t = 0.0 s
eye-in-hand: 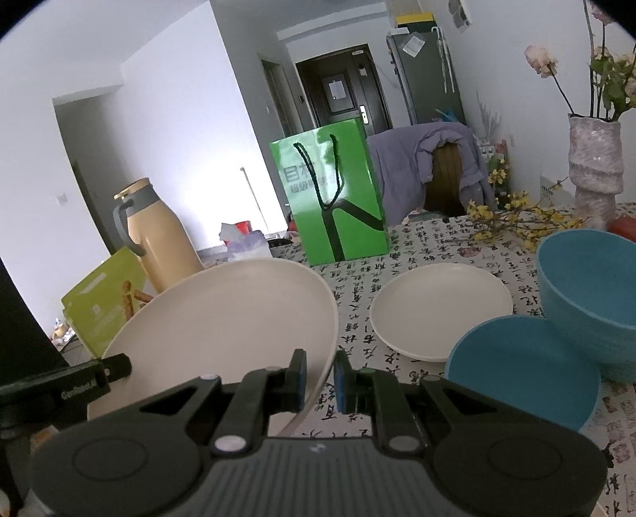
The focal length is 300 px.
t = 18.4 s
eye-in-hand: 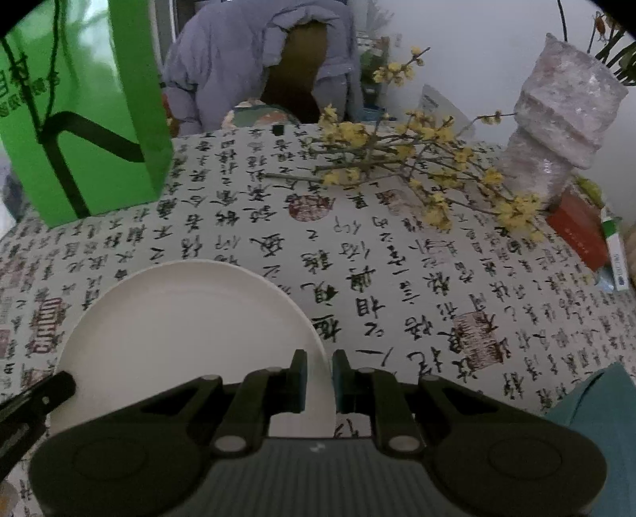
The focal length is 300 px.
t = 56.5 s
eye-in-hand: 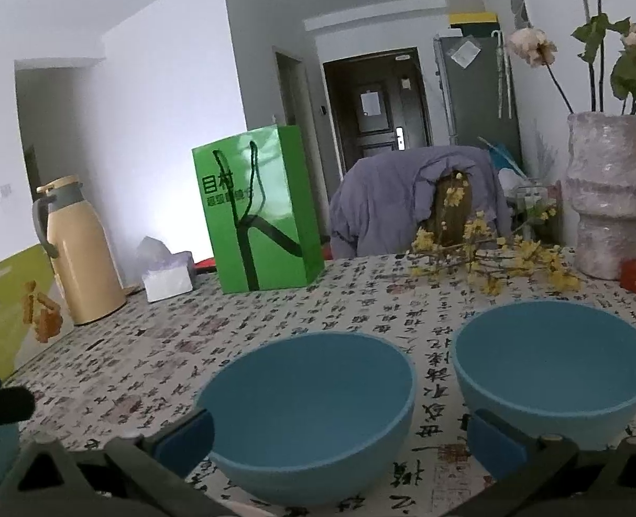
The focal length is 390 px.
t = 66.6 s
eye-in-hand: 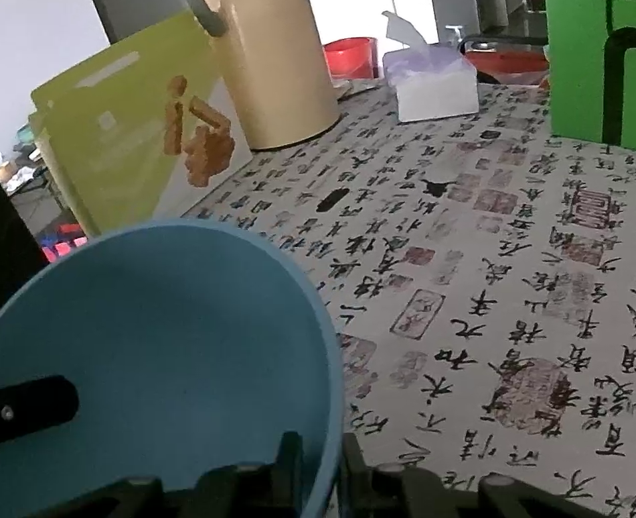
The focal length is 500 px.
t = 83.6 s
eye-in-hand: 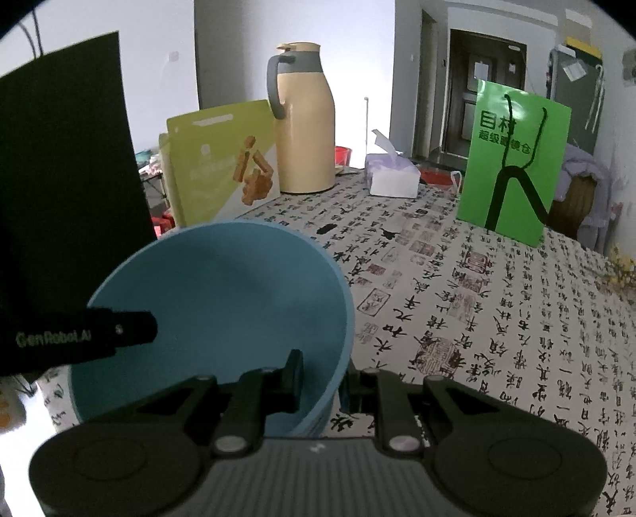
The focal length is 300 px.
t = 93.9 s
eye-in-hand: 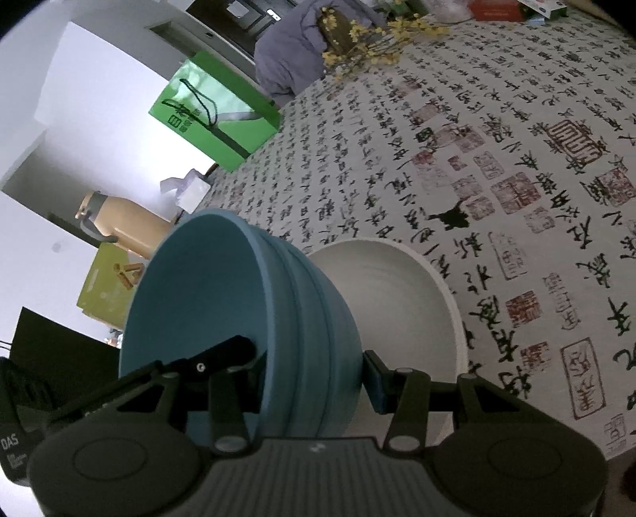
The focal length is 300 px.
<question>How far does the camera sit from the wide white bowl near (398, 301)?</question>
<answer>8.7 inches</answer>
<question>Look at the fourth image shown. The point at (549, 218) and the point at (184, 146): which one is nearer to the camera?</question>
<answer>the point at (549, 218)</answer>
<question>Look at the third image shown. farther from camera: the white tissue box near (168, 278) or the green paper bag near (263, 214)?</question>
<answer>the white tissue box</answer>
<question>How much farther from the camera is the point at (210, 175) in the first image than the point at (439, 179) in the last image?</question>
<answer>103.2 inches</answer>
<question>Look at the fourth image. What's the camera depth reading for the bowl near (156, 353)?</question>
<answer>7.3 inches</answer>
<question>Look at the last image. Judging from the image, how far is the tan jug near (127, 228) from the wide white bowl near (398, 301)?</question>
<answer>31.6 inches</answer>
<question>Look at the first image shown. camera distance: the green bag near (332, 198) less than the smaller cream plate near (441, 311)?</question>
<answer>no</answer>
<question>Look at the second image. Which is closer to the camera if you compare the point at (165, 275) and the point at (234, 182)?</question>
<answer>the point at (165, 275)</answer>
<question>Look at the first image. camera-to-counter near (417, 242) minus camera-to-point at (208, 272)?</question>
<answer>13.9 inches</answer>
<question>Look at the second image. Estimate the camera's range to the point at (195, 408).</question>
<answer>2.7 inches</answer>
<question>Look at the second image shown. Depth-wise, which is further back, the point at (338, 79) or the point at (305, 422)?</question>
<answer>the point at (338, 79)</answer>
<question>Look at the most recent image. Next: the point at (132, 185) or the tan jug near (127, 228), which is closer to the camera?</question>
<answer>the tan jug near (127, 228)</answer>
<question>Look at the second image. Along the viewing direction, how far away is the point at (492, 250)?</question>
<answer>10.9 inches</answer>
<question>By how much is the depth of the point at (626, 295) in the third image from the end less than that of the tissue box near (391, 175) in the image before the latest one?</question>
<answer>9.7 inches</answer>
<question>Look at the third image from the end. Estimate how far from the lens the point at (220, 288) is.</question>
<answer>6.7 inches</answer>
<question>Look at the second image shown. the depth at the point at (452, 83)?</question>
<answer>35.2 inches</answer>
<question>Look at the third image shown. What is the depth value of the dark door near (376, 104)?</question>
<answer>187.5 inches</answer>
